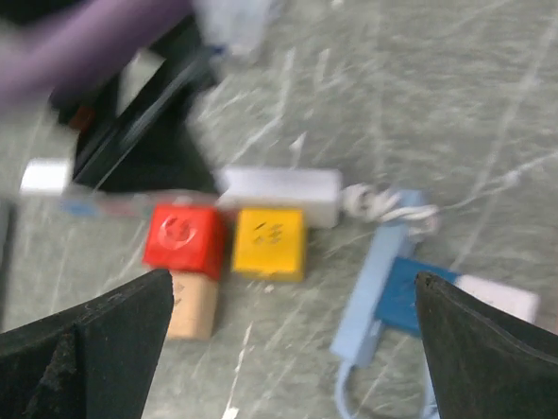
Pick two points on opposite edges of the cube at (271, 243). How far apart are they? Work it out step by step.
Real size ≈ 6.5 cm
Edges: (235, 240), (306, 246)
Apparent size = √((306 - 235)² + (246 - 240)²) = 71 px
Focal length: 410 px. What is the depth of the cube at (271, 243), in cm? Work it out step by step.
Distance = focal length × real size / apparent size = 410 × 6.5 / 71 = 37.5 cm
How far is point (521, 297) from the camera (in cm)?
30.7
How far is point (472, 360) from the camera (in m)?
0.096
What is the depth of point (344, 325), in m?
0.373
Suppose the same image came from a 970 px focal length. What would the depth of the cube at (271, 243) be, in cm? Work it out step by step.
Distance = focal length × real size / apparent size = 970 × 6.5 / 71 = 88.8 cm
